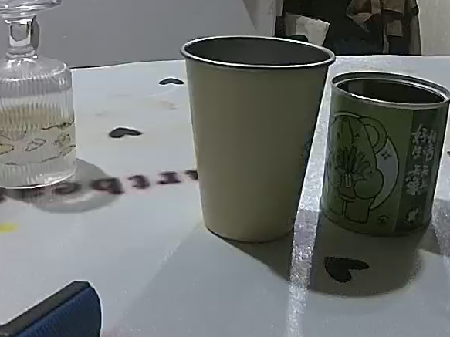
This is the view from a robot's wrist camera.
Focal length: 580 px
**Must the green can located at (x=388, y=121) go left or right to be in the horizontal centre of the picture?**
Left

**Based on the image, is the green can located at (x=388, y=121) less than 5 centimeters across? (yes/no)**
No

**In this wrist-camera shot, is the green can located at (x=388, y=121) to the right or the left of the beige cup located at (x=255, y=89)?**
Right

